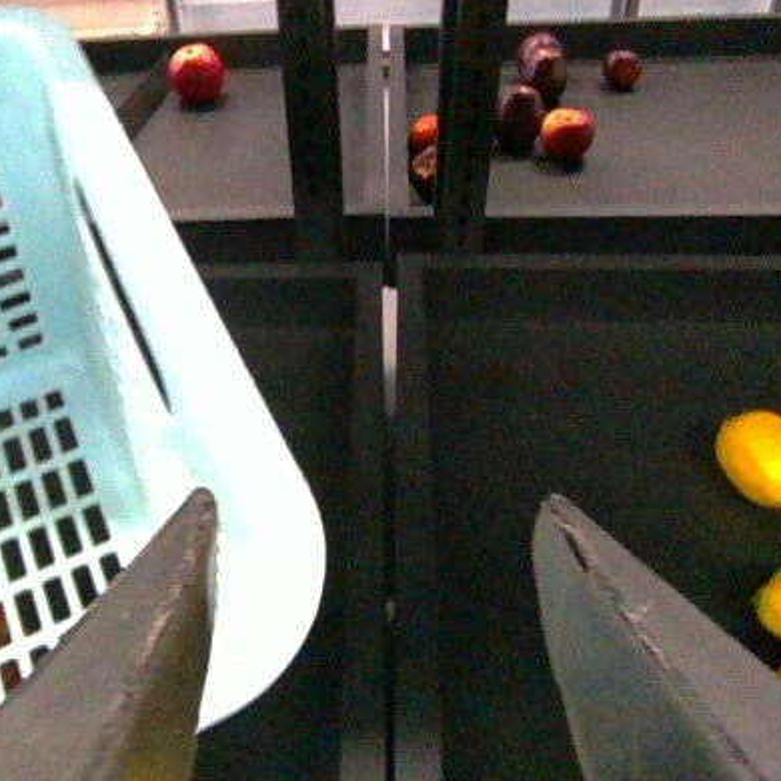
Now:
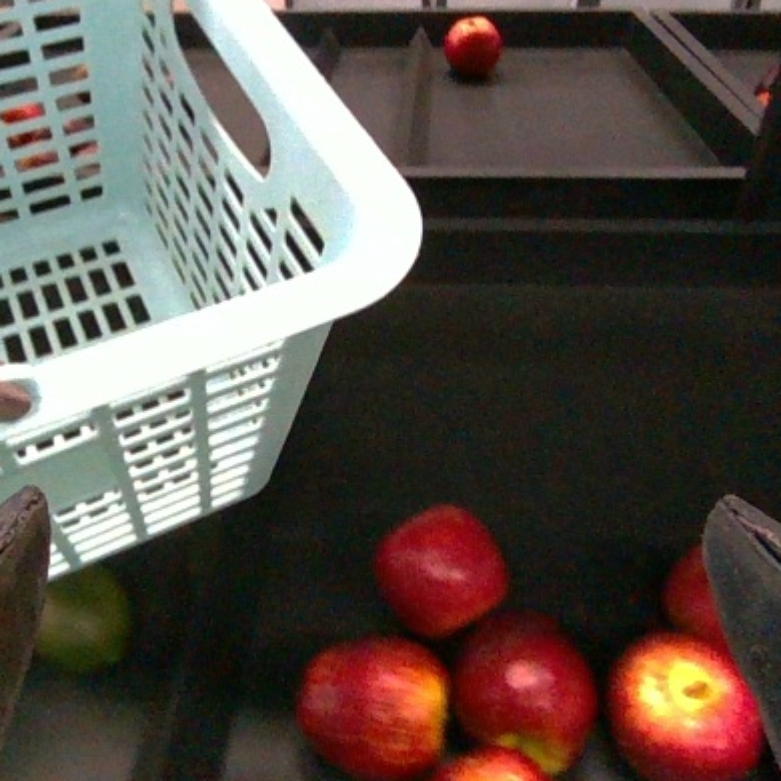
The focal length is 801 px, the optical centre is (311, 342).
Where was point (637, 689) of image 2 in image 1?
out of view
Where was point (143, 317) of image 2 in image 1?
[86, 488]
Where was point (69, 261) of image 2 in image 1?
[8, 418]
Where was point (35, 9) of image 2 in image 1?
out of view
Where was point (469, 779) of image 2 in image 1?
out of view
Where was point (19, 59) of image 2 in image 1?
out of view
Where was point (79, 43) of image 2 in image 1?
out of view
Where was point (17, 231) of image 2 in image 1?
out of view
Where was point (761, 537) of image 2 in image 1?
on the gripper
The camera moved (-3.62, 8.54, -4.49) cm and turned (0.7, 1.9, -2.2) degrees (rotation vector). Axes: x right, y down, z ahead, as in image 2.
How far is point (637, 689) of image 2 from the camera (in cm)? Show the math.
Same point in image 1: out of view, so can't triangulate
Estimated depth: about 40.9 cm
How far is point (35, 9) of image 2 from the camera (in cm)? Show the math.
Same point in image 1: out of view, so can't triangulate
Estimated depth: about 38.2 cm
